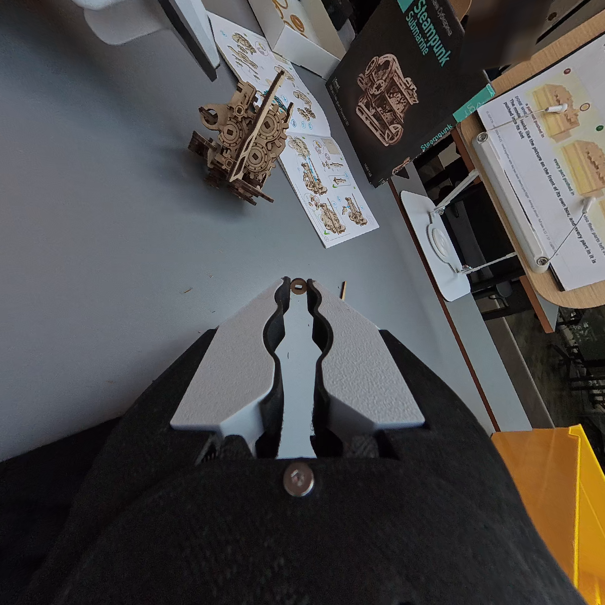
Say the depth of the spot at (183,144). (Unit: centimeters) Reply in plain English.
I'd estimate 21.5 cm.

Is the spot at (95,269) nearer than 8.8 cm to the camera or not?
no

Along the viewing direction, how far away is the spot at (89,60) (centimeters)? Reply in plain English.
About 18.8 cm.

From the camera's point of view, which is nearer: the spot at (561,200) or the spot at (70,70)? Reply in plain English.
The spot at (70,70) is in front.

